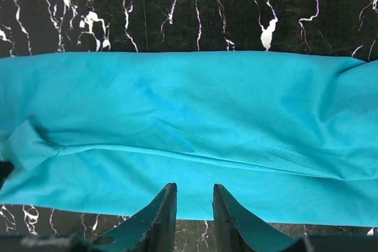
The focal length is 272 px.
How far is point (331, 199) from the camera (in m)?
0.285
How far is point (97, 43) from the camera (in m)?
0.302
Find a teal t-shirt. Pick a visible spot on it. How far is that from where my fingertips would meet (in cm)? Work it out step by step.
Where the fingertips would meet: at (193, 190), depth ≈ 14.9 cm
Teal t-shirt: at (194, 110), depth ≈ 28.6 cm
Forward = object depth - fingertip depth = 28.6 - 14.9 = 13.7 cm
Right of the fingertips ≈ -0.1 cm
Down from the fingertips ≈ -6.6 cm
Distance = √(forward² + right² + down²) = √(13.7² + (-0.1)² + (-6.6)²) = 15.2 cm
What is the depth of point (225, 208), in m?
0.105
